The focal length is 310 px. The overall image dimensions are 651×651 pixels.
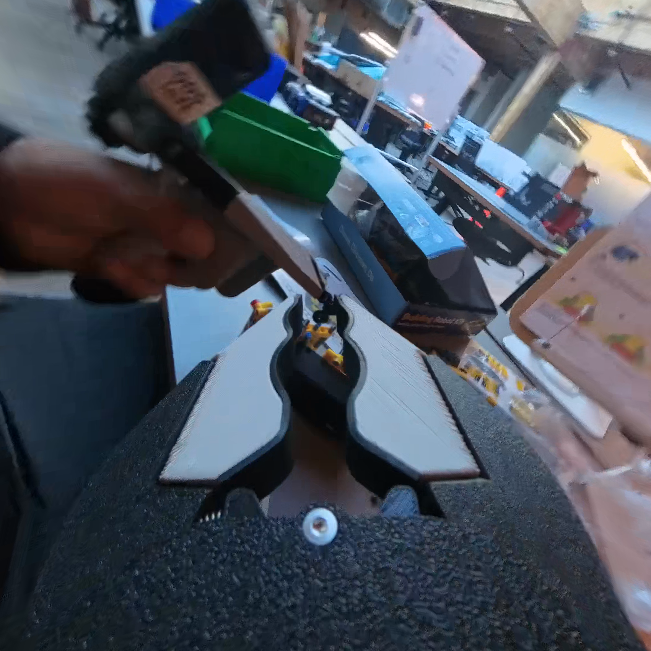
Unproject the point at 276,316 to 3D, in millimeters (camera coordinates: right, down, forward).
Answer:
(-19, -3, 117)

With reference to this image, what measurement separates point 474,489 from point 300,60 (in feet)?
5.954

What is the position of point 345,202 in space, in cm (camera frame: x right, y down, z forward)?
(3.4, -20.9, 52.8)

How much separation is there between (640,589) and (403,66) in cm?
343.6

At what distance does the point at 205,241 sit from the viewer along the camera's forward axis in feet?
0.542

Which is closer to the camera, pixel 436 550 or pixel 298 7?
pixel 436 550

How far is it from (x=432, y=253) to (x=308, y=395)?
0.785ft

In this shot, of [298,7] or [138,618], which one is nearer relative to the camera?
[138,618]

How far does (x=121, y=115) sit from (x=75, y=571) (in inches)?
8.27

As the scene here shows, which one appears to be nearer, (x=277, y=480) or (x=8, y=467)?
(x=277, y=480)

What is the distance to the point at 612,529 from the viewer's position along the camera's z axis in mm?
328

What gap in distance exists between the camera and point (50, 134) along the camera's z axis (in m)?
1.657

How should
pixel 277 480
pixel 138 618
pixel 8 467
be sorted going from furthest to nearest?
pixel 8 467 > pixel 277 480 > pixel 138 618

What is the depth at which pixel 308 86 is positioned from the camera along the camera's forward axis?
0.955 m

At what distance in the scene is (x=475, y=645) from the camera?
0.039 m

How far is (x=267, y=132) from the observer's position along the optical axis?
1.788 ft

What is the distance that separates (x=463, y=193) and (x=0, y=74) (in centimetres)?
302.5

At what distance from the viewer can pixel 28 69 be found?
6.816 feet

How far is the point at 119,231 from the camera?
0.181 m

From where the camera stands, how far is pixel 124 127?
17.0cm

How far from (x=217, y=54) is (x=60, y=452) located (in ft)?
1.068

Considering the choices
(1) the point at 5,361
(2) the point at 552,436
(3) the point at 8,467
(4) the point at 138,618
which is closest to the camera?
(4) the point at 138,618

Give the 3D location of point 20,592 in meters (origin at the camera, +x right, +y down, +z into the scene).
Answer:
(-0.198, 0.174, 0.196)
